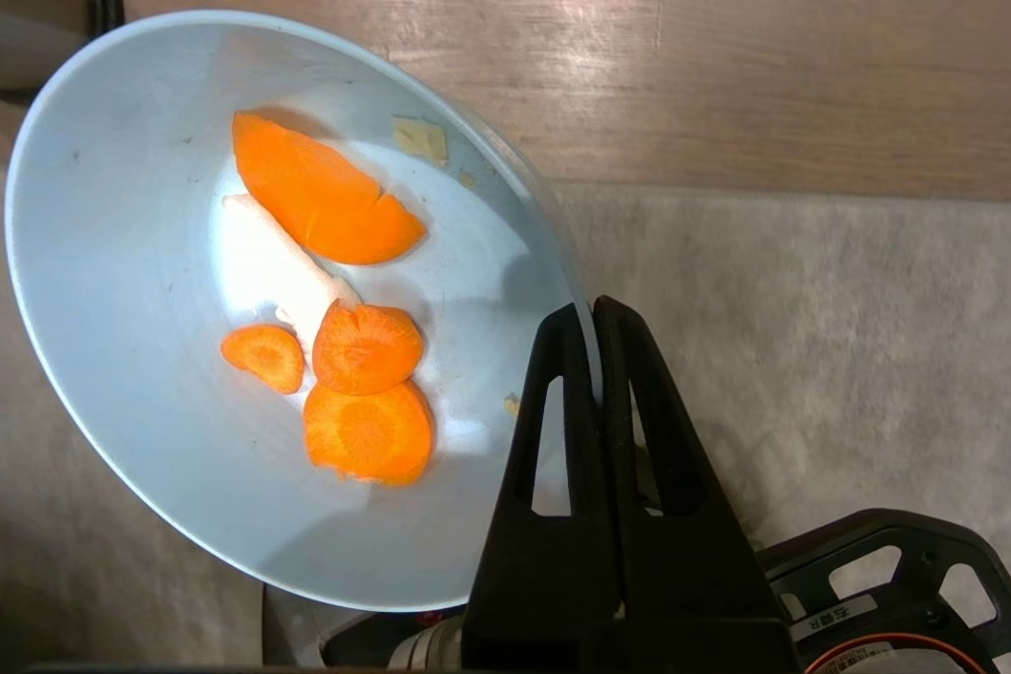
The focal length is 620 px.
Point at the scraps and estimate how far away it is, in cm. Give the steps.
Location: (347, 372)
Opposite edges: (314, 343), (421, 358)
Apparent span = √((421 - 314)² + (358 - 343)²) = 108 px
Actual span ≈ 2.5 cm
Distance = focal length × actual span / apparent span = 620 × 2.5 / 108 = 14.4 cm
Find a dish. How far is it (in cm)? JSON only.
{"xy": [156, 316], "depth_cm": 14.3}
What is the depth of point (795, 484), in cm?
83.0
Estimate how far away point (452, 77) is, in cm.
70.5
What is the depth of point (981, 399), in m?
0.784
